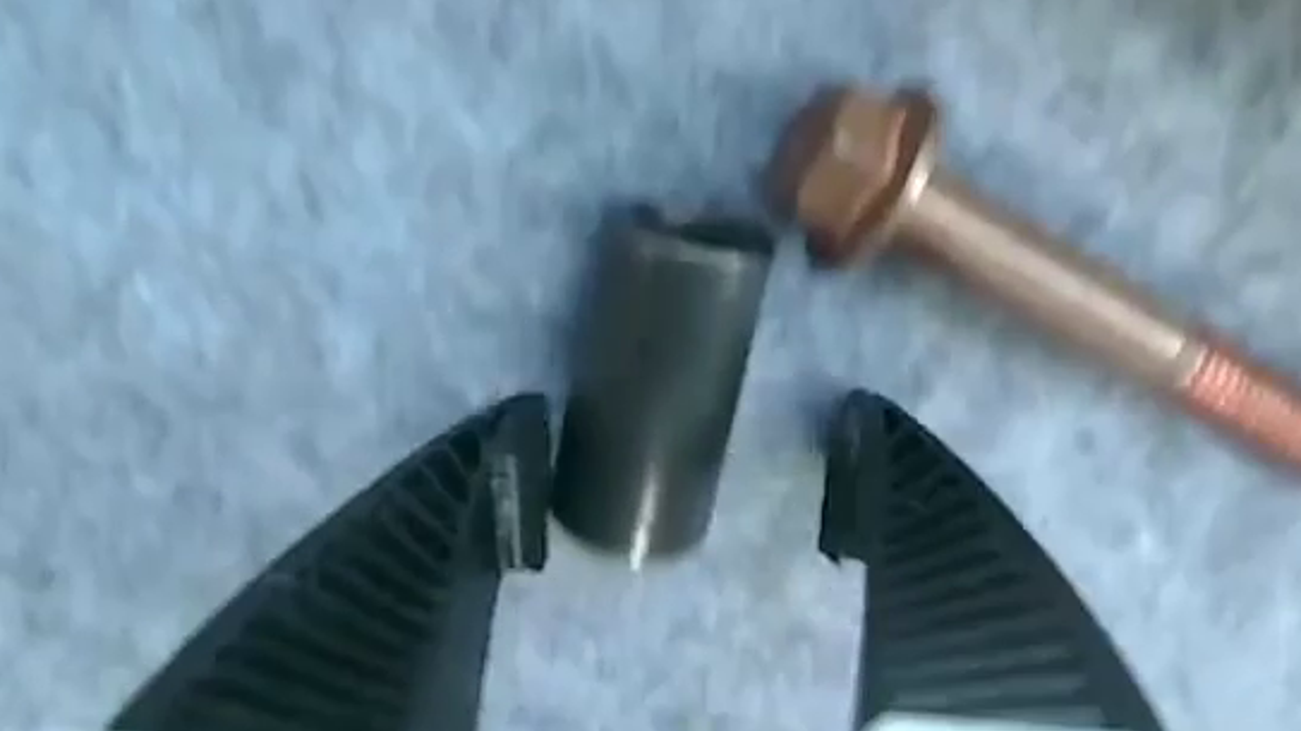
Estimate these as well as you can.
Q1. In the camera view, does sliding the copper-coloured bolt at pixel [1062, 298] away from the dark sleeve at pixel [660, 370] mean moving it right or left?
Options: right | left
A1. right

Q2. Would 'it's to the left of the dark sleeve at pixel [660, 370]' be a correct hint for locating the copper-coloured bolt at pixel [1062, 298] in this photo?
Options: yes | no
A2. no

